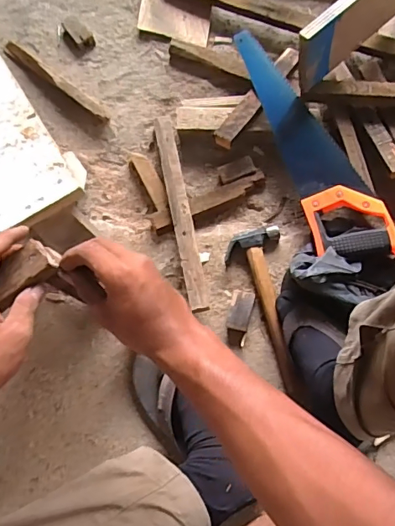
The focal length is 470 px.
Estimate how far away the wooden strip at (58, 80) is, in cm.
80.8
